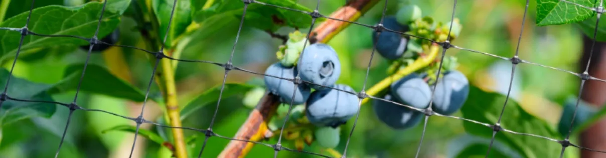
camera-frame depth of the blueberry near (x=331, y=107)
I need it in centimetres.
29.3cm
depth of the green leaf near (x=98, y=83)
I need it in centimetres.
34.2cm
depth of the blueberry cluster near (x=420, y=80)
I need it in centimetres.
31.2cm
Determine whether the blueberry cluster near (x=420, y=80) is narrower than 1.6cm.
no
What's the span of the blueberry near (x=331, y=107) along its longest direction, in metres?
0.016m
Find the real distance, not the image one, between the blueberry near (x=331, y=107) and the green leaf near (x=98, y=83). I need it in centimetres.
9.2cm
